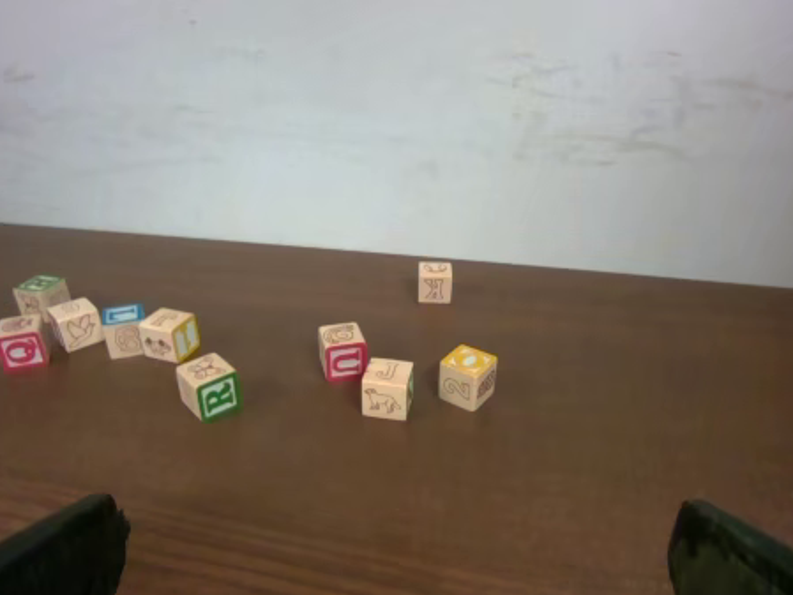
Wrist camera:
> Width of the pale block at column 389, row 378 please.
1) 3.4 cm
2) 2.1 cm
1
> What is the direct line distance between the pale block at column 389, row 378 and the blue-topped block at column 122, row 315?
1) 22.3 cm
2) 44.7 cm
1
